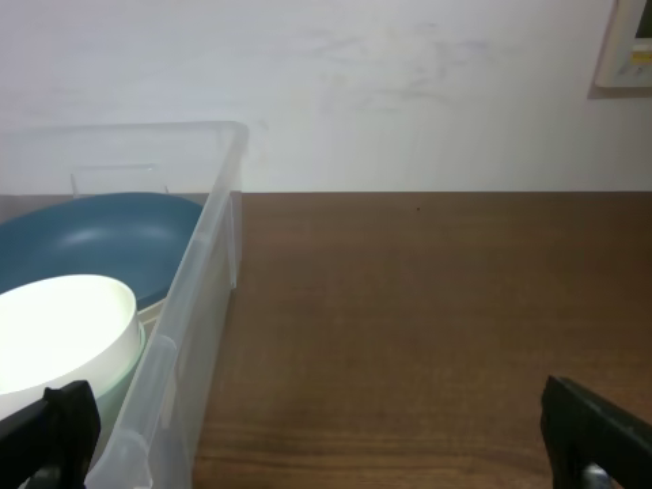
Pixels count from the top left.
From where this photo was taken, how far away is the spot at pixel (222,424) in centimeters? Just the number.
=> 28.8
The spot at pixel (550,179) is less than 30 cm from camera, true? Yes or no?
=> No
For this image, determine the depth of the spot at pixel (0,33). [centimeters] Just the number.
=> 51.7
